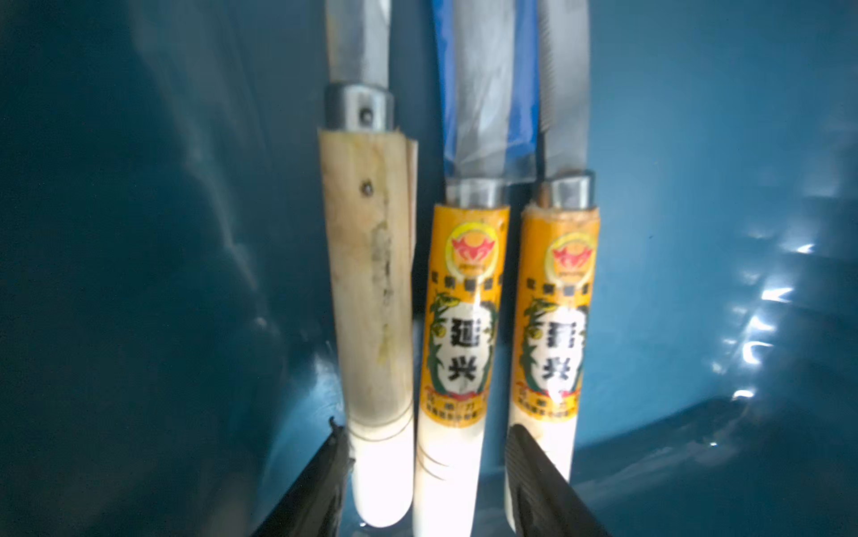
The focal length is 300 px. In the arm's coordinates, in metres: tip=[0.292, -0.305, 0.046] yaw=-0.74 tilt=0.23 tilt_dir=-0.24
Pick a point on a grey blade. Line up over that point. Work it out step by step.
Grey blade: pixel (355, 19)
Going straight down, the gripper lands at: (427, 431)
Offset right in the image: about -0.014 m
Offset up in the image: about 0.105 m
Image right, in the arm's axes = (cos(yaw), sin(yaw)) = (cos(-0.74), sin(-0.74)) = (0.738, -0.674)
Image up, in the arm's axes = (-sin(yaw), cos(yaw)) = (0.674, 0.738)
Move = offset right * image right + offset up * image up = -0.014 * (0.738, -0.674) + 0.105 * (0.674, 0.738) = (0.060, 0.087) m
Goal = tip + move = (0.292, -0.305) + (0.060, 0.087) = (0.352, -0.218) m
Distance to move = sqrt(0.060^2 + 0.087^2) = 0.106 m
Lined up to begin with (within 0.02 m)? 0.106 >= 0.02, so no
